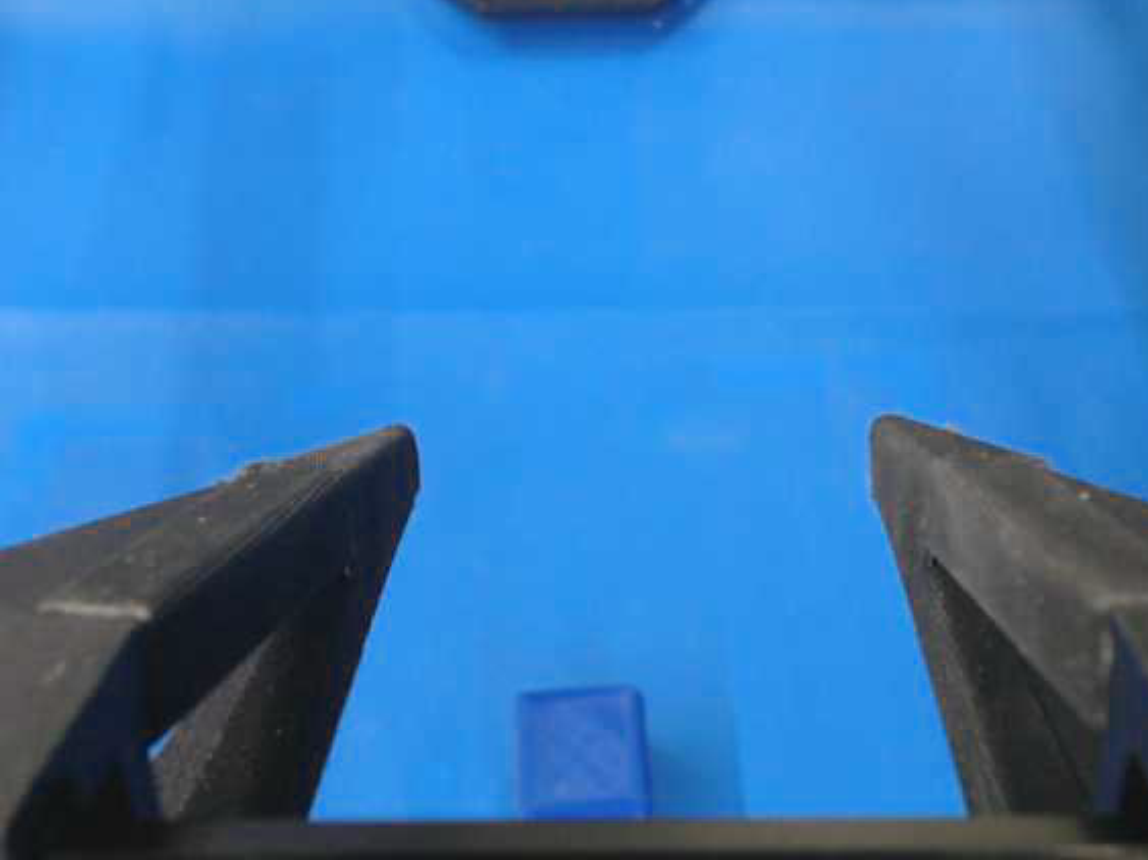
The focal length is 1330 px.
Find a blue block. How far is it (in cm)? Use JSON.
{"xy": [582, 746], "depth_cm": 38.0}
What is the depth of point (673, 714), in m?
0.43
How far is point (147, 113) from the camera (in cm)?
59.5
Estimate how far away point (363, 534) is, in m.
0.14
